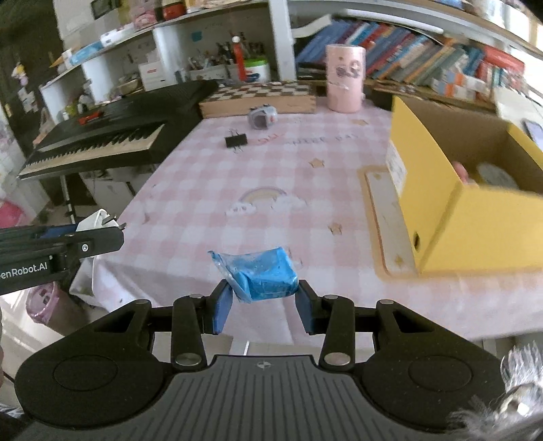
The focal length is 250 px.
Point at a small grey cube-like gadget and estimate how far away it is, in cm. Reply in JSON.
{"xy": [263, 117], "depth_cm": 48.2}
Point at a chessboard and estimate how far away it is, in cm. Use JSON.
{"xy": [287, 97], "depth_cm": 52.1}
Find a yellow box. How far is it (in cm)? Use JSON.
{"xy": [461, 227], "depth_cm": 17.0}
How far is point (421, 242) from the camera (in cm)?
22.1
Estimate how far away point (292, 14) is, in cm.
65.9
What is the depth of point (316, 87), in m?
0.628
